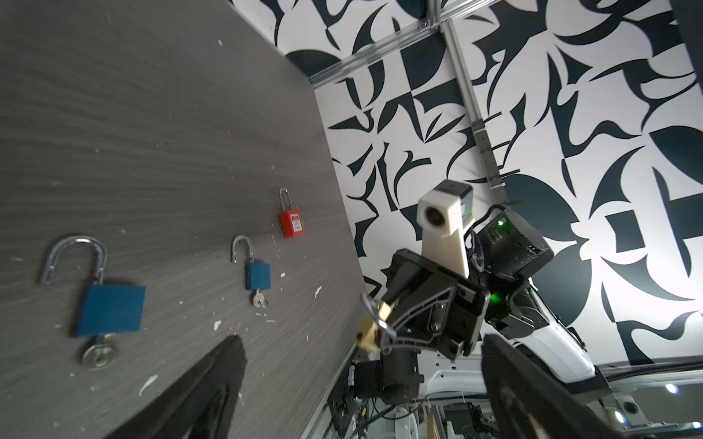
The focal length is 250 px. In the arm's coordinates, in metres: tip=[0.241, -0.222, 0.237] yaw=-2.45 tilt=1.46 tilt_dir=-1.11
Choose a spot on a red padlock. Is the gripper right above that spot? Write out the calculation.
Red padlock: at (291, 223)
Spot straight below the gripper: (32, 420)
Offset right in the picture ≈ 0.139 m
Offset up in the picture ≈ 0.282 m
Picture right, in the arm's axes = (cos(yaw), sin(yaw)) = (cos(-2.45), sin(-2.45)) = (-0.770, -0.638)
Picture up, in the arm's axes = (-sin(yaw), cos(yaw)) = (0.638, -0.770)
Move = offset right · picture right + offset up · picture up = 0.139 · (-0.770, -0.638) + 0.282 · (0.638, -0.770) = (0.073, -0.306) m
Target = tip + move = (0.241, -0.222) + (0.073, -0.306) = (0.314, -0.528) m
Length of the move = √(0.073² + (-0.306)²) = 0.315 m
Lined up (within 0.02 m)? 0.315 ≥ 0.02, so no
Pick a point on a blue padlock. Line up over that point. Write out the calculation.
Blue padlock: at (257, 269)
Spot straight below the gripper: (32, 420)
Offset right in the picture ≈ 0.111 m
Offset up in the picture ≈ 0.174 m
Picture right, in the arm's axes = (cos(yaw), sin(yaw)) = (cos(-2.45), sin(-2.45)) = (-0.770, -0.638)
Picture up, in the arm's axes = (-sin(yaw), cos(yaw)) = (0.638, -0.770)
Move = offset right · picture right + offset up · picture up = 0.111 · (-0.770, -0.638) + 0.174 · (0.638, -0.770) = (0.026, -0.205) m
Target = tip + move = (0.241, -0.222) + (0.026, -0.205) = (0.267, -0.427) m
Length of the move = √(0.026² + (-0.205)²) = 0.207 m
Already lined up (within 0.02 m)? 0.207 ≥ 0.02, so no
